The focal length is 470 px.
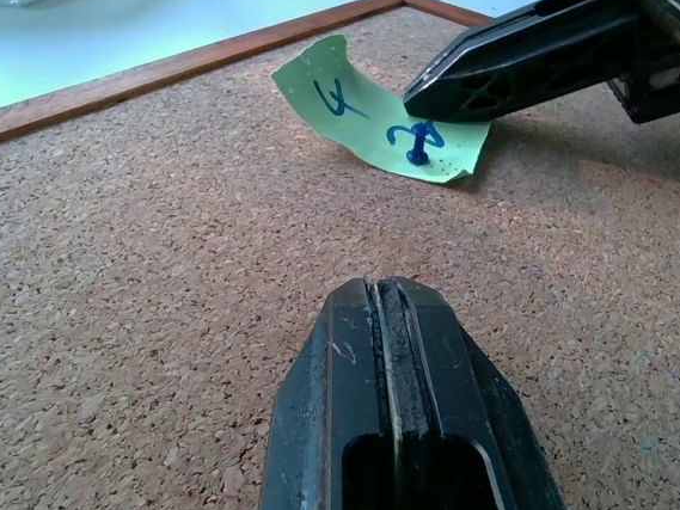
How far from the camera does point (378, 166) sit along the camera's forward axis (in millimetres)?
157

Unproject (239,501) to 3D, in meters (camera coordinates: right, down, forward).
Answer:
(-0.018, 0.043, 0.081)

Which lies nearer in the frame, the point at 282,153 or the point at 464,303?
the point at 464,303

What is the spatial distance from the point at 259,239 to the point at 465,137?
0.089 metres

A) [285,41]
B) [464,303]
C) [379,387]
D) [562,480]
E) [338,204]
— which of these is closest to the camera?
[379,387]

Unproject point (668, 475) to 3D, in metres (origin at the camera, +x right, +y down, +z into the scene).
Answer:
(0.064, 0.043, 0.090)

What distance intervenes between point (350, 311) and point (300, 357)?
1.2 cm

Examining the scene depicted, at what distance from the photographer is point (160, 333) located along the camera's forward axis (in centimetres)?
10.5

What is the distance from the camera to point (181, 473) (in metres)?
0.084

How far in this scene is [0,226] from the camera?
126 mm

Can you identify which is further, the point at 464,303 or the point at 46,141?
the point at 46,141

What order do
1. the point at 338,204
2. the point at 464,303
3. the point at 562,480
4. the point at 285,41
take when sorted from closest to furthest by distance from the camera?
1. the point at 562,480
2. the point at 464,303
3. the point at 338,204
4. the point at 285,41

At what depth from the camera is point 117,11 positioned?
0.274 meters

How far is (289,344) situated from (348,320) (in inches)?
1.24

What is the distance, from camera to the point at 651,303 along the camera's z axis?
122mm

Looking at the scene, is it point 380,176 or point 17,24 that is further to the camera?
point 17,24

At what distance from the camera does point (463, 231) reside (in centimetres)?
13.8

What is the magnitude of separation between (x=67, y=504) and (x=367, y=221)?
0.096 metres

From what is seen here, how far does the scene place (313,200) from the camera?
14.3 centimetres

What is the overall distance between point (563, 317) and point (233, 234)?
0.089 metres

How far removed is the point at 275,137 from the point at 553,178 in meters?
0.097

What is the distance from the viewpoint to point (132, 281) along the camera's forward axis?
0.378 ft

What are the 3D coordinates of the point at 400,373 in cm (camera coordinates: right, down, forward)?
(0.9, 1.7, 6.7)
